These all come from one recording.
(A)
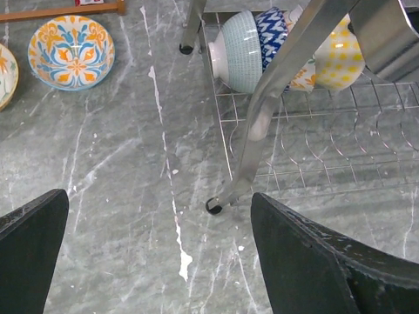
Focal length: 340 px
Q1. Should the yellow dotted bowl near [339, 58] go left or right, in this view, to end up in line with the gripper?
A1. Left

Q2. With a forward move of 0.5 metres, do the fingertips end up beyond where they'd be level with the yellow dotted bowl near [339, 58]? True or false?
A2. True

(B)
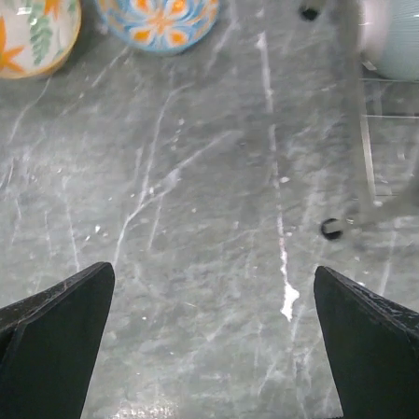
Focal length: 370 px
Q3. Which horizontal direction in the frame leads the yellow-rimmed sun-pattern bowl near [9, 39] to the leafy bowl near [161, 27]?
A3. Right

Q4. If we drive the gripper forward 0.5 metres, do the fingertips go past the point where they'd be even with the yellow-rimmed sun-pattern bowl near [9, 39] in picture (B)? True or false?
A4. True

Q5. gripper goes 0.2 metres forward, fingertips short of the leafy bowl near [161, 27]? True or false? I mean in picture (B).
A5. True

